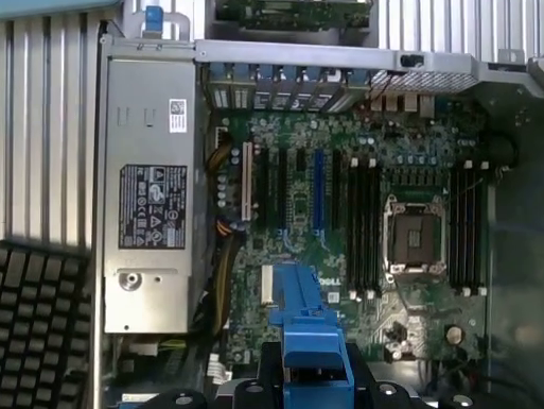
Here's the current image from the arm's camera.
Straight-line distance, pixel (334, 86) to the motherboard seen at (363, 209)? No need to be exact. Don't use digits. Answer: sixteen centimetres
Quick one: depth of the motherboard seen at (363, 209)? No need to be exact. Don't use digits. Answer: forty-eight centimetres
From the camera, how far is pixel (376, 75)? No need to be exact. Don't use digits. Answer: thirty-five centimetres
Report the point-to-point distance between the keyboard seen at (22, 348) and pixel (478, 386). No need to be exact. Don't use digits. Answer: fifty-one centimetres
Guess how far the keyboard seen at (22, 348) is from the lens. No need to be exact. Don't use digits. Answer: forty-four centimetres
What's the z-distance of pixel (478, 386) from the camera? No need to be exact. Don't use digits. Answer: forty-nine centimetres
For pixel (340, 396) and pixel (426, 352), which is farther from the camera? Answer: pixel (426, 352)
